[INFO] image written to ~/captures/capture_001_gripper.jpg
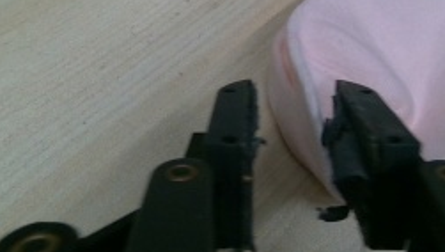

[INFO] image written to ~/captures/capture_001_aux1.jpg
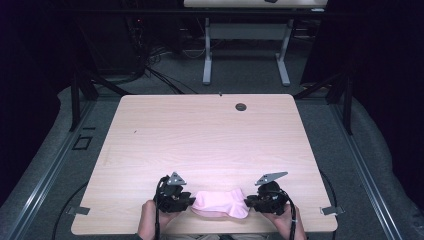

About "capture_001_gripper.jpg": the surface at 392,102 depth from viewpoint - 11.1 centimetres
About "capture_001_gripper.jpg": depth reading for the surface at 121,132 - 12.6 centimetres
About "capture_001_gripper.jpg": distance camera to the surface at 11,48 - 13.0 centimetres
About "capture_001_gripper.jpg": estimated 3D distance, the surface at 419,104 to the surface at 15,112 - 12.7 centimetres
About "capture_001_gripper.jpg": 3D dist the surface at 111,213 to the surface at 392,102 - 9.1 centimetres
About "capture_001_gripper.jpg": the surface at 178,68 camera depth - 13.3 centimetres
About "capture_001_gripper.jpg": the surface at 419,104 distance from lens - 11.8 centimetres
